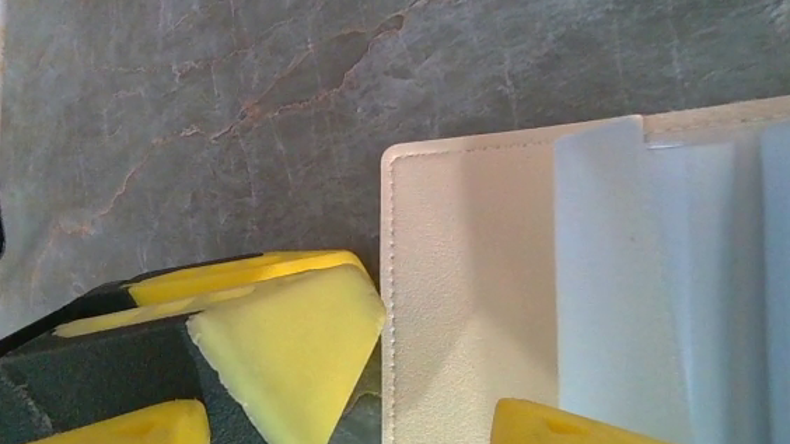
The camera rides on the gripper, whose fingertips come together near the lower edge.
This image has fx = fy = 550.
Query: Along the gripper's pointing direction, how far is the fingertip plane from the card holder near (468, 350)? Report lengths in millimeters. Digits only.
Result: 29
Query: What's the lateral misalignment of the card holder near (468, 350) relative to the jaws? Report lengths in millimeters. Digits only. Use signs: + is right.
Result: 27
